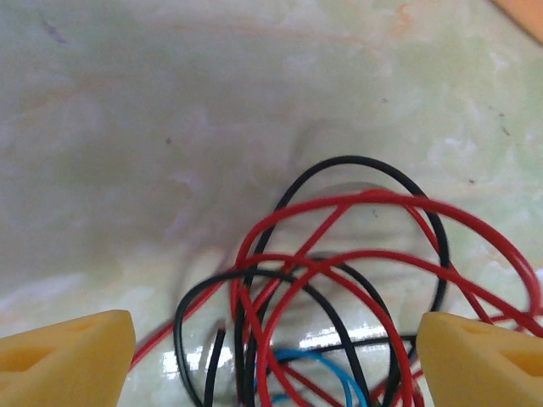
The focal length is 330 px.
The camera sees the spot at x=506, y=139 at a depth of 160 millimeters.
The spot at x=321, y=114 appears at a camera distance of 135 millimeters.
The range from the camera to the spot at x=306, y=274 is 118 millimeters.
